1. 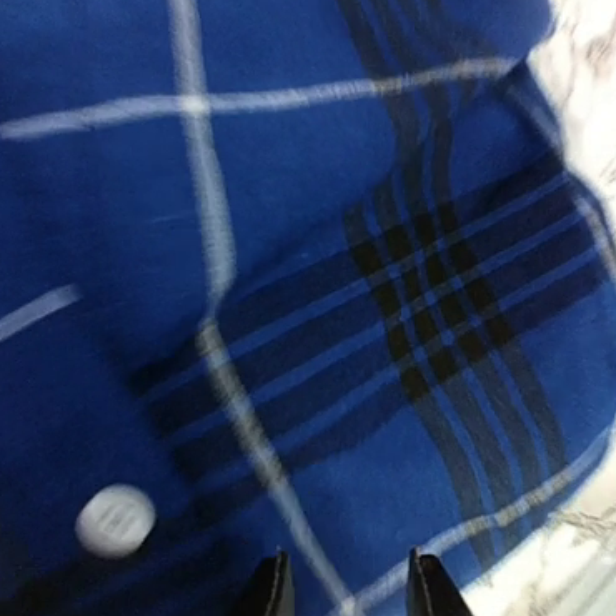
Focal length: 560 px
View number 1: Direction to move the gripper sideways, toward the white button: left.
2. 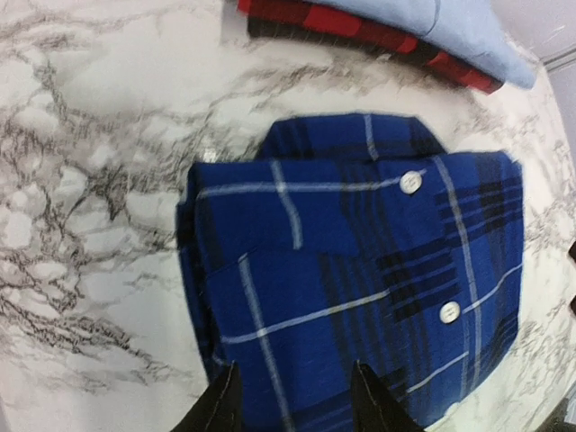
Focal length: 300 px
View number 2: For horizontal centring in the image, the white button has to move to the left.
